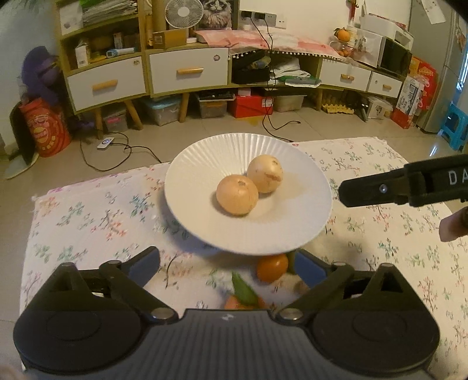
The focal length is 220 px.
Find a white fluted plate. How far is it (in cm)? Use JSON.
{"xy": [205, 163], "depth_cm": 30.7}
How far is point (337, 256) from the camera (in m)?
0.23
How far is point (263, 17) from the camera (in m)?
0.92
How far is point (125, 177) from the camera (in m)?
0.30
